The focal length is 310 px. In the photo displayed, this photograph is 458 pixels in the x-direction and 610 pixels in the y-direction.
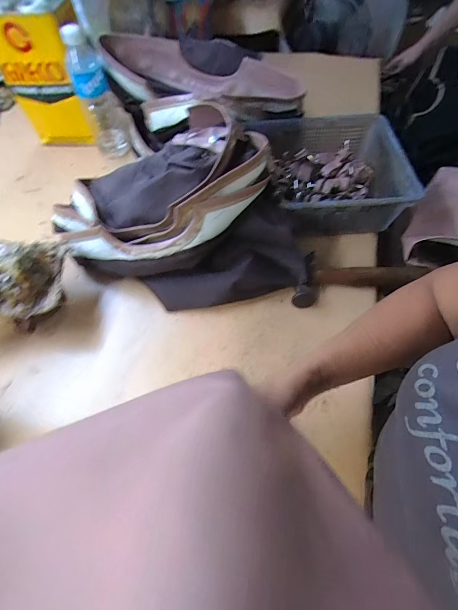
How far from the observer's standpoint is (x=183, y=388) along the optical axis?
24.0 centimetres

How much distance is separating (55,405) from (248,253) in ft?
1.11

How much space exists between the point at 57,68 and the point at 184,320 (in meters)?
0.53

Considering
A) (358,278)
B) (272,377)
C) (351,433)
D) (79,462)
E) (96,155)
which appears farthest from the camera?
(96,155)

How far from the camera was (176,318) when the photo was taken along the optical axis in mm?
464

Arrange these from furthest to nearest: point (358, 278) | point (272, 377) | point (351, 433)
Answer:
point (358, 278) → point (272, 377) → point (351, 433)

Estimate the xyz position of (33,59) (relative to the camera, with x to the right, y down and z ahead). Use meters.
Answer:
(-0.359, -0.451, 0.576)

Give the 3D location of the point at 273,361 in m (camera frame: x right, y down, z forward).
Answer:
(0.060, 0.077, 0.428)

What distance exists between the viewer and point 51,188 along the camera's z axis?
637mm

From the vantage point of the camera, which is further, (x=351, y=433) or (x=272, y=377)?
(x=272, y=377)

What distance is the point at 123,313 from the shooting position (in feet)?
1.60

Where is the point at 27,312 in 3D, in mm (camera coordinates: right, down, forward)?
(-258, 10, 403)

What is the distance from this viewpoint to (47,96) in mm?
612

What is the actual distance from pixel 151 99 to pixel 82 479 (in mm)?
621

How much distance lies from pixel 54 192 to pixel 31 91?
19.6 centimetres

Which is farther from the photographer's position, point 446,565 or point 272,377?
point 272,377

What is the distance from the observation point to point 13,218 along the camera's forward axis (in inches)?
24.37

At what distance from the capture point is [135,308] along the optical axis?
0.49 meters

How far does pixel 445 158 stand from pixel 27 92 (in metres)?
0.98

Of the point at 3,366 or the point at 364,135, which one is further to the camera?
the point at 364,135

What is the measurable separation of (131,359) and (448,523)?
0.38 meters

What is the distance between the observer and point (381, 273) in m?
0.47

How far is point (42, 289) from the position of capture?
16.06 inches
